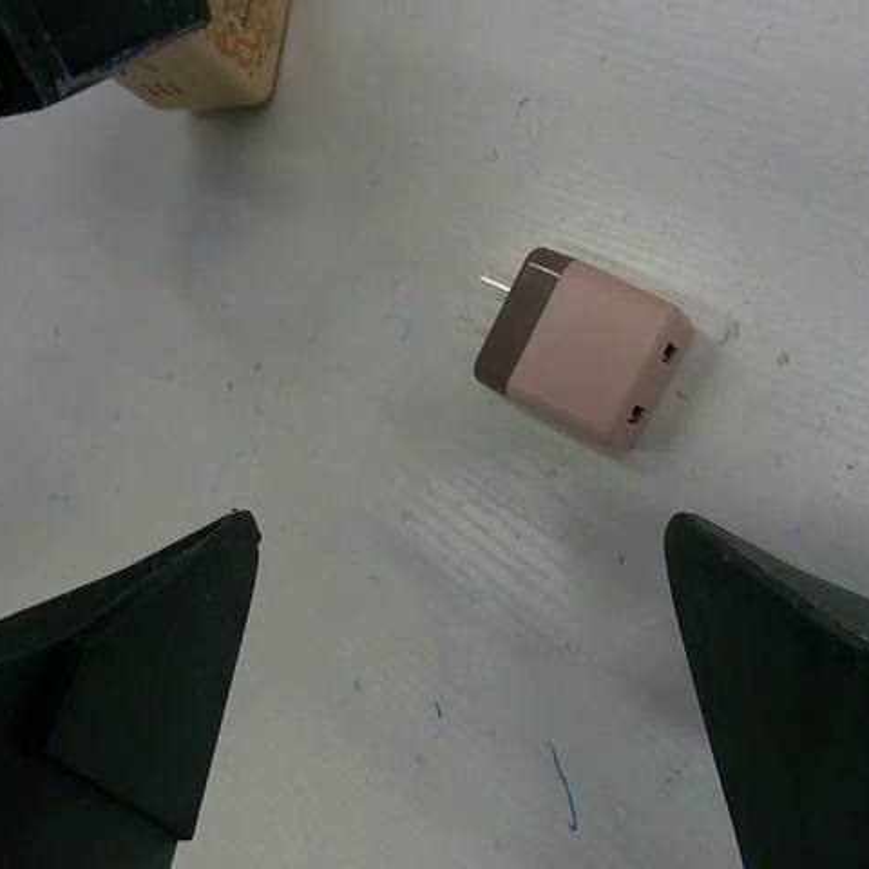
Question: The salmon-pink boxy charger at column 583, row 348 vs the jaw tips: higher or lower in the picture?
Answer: higher

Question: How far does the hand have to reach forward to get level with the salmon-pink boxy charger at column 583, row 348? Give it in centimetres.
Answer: 5.3

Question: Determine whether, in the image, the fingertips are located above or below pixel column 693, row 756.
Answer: above

